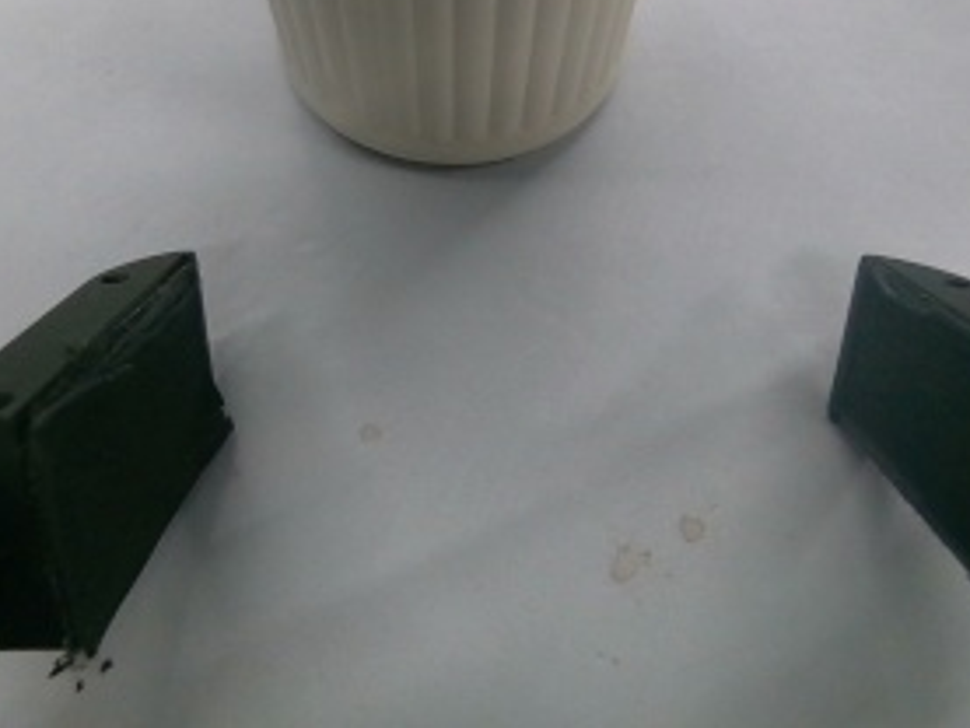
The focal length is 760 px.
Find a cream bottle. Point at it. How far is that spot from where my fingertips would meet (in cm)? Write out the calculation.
Where the fingertips would meet: at (544, 322), depth ≈ 11.2 cm
Cream bottle: at (449, 8), depth ≈ 9.0 cm
Forward = object depth - fingertip depth = 9.0 - 11.2 = -2.2 cm
Right of the fingertips ≈ -1.3 cm
Down from the fingertips ≈ -3.8 cm
Total distance = √(forward² + right² + down²) = √((-2.2)² + (-1.3)² + (-3.8)²) = 4.6 cm
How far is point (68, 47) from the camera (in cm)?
12.7
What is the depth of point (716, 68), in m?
0.127
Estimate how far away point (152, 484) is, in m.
0.078
